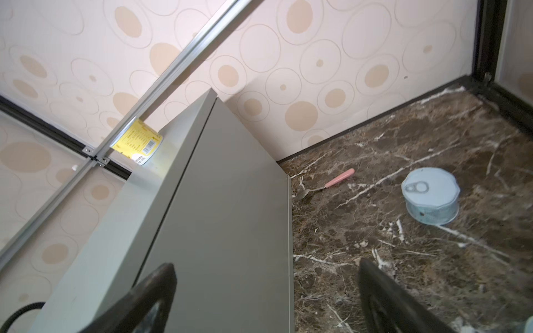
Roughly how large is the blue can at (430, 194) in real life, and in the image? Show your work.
Actual span ≈ 9.5 cm
Edge pixels: (428, 224), (432, 167)
Span in pixels = √((432 - 428)² + (224 - 167)²) = 57 px
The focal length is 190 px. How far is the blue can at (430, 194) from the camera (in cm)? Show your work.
Depth = focal length · actual span / span in pixels = 190 · 9.5 / 57 = 31.7 cm
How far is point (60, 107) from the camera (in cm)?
62.9
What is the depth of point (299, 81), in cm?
52.5
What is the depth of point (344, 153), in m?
0.540
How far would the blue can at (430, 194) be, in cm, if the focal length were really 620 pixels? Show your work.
Depth = focal length · actual span / span in pixels = 620 · 9.5 / 57 = 103.3 cm
